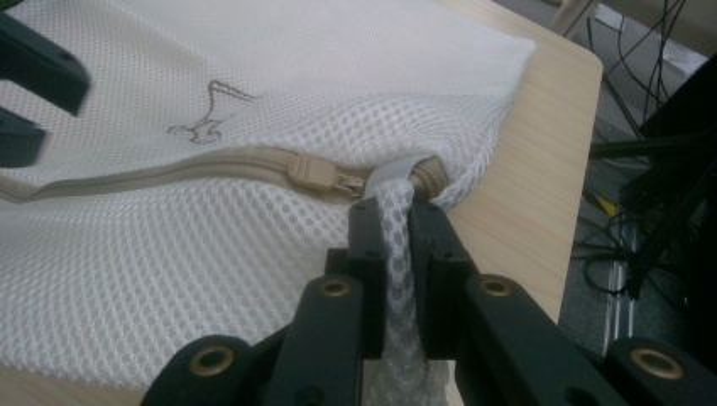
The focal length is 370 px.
| the surface at <158, 66> range from camera | 28 cm |
| estimated depth of the surface at <75, 325> | 12 cm |
| true distance the surface at <159, 117> to the surface at <306, 65> | 13 cm |
| more distant of the surface at <511, 53> / the surface at <75, 361> | the surface at <511, 53> |
| larger camera distance the surface at <306, 65> or the surface at <372, 339> | the surface at <306, 65> |
